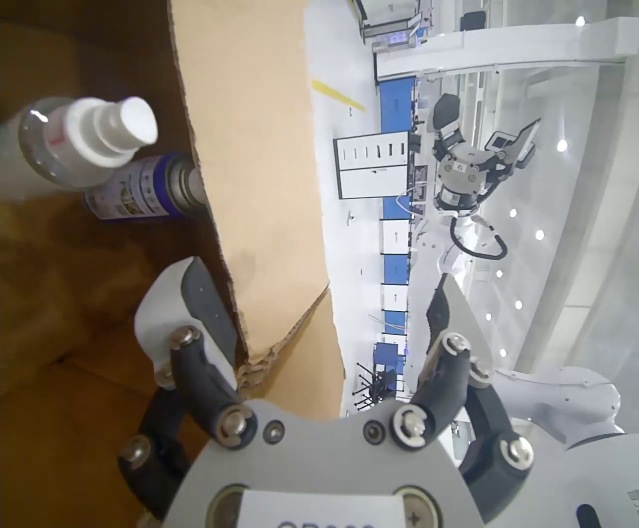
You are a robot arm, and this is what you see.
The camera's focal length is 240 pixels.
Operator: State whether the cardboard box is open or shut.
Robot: Open
Operator: Camera-to-spot at (388, 95) range?
Robot: 4.54 m
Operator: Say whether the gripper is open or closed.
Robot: It is open
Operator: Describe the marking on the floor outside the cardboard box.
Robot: There is a yellow stripe on the pale floor.
Operator: The purple can at (136, 188) to the spot at (221, 143), how far?
Robot: 0.08 m
Operator: From this vantage point, how far off is the spot at (160, 238)?
Robot: 0.22 m
Operator: Which object lies further away from the lens, the spot at (570, 214) or the purple can at (136, 188)?
Robot: the spot at (570, 214)
